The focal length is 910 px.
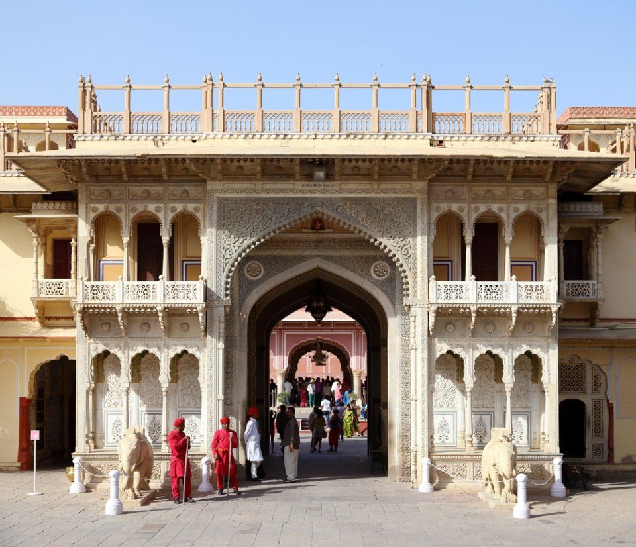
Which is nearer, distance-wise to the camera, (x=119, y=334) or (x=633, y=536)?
(x=633, y=536)

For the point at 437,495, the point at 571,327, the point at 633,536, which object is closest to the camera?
the point at 633,536

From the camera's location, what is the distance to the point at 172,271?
18266 mm

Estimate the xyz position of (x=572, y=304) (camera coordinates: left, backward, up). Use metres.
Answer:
(-5.41, -19.36, -0.66)

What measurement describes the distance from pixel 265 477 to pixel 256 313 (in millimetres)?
3676

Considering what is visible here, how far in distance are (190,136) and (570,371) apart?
9.48 m

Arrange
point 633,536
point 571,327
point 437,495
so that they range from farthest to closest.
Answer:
point 571,327
point 437,495
point 633,536

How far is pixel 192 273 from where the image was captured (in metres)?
18.2

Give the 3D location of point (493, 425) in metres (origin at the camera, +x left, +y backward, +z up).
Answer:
(-3.43, -17.73, -2.96)

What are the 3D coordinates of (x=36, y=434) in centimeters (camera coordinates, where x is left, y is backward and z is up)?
(509, -1647, -291)

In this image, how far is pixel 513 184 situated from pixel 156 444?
335 inches

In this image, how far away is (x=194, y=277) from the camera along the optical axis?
1822cm

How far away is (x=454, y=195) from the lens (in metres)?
17.5

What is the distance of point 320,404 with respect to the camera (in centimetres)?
3878

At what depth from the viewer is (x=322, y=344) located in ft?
135

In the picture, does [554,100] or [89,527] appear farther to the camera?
[554,100]

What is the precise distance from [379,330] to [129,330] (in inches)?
262

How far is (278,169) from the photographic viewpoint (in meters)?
17.5

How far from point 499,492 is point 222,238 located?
690cm

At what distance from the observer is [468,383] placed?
17203 mm

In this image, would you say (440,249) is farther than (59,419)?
No

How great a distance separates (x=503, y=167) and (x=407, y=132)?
6.66ft

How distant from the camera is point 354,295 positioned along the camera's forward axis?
69.7 feet
